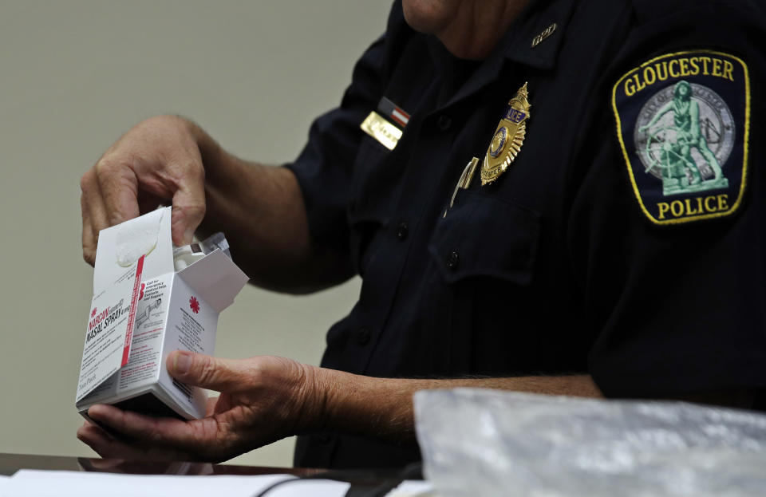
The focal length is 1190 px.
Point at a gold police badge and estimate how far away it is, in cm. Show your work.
Position in the image: (507, 137)
Edges: (487, 183), (526, 83)
Size in pixels = √((526 − 487)² + (183 − 83)²) = 107 px
True size ≈ 7.4 cm
Distance from the camera = focal length × true size / size in pixels = 1190 × 7.4 / 107 = 82.3 cm
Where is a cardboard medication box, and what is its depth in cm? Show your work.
Position in the image: (149, 317)
Edges: (130, 408), (170, 207)
Size in pixels = √((170 − 130)² + (408 − 207)²) = 205 px
True size ≈ 12.2 cm
Distance from the camera = focal length × true size / size in pixels = 1190 × 12.2 / 205 = 70.8 cm
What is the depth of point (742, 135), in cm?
68.0
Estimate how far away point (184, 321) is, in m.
0.720
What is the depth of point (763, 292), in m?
0.670
